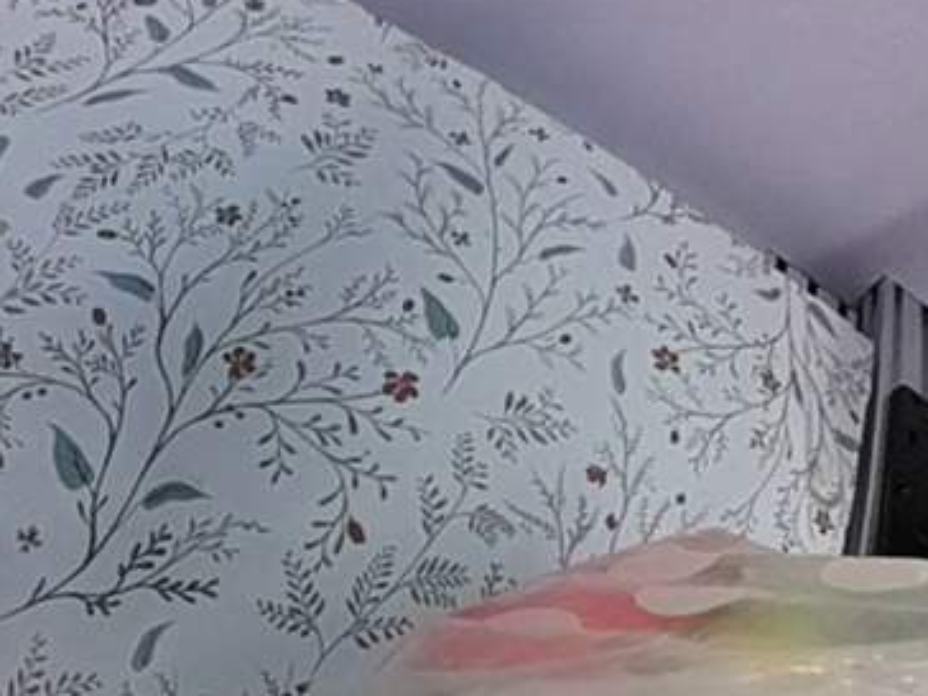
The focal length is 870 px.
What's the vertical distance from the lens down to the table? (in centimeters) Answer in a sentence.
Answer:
The camera is at 32 cm.
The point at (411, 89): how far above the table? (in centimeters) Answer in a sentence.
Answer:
Its height is 0 cm.
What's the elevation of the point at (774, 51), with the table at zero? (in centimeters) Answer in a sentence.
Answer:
It's 10 cm up.
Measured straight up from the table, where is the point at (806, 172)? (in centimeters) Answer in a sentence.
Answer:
It's 4 cm up.
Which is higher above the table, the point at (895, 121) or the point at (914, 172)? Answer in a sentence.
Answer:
It's the point at (895, 121).
